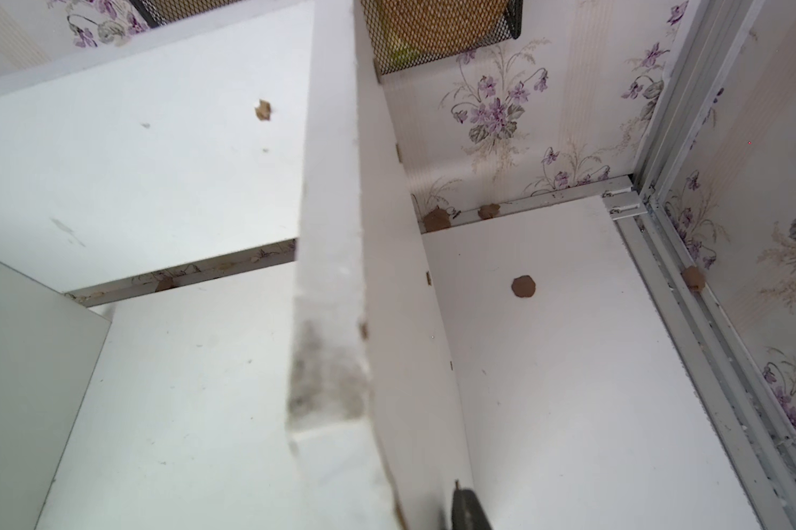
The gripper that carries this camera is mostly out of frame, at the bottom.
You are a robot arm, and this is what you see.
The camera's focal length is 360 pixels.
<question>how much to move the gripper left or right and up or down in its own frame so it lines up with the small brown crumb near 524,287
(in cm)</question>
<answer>13.6cm right, then 9.6cm down.</answer>
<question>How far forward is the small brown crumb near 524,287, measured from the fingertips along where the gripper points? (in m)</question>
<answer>Around 0.353m.</answer>
